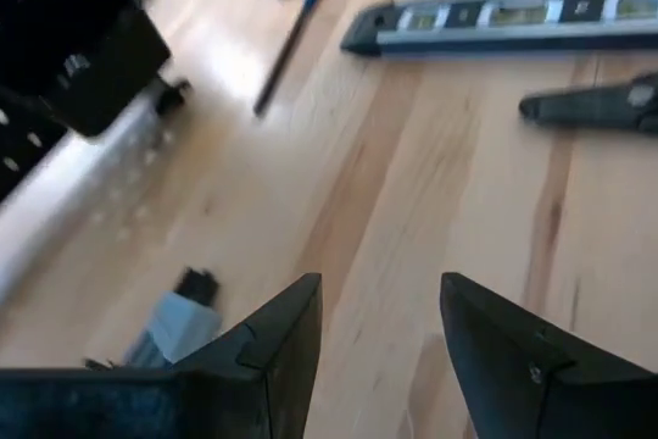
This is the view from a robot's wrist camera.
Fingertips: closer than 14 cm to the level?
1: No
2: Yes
1: No
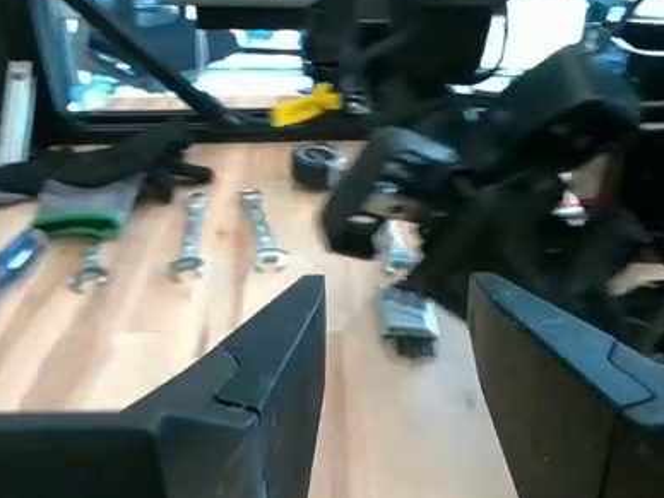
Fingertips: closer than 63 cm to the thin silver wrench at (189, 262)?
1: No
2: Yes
2: Yes
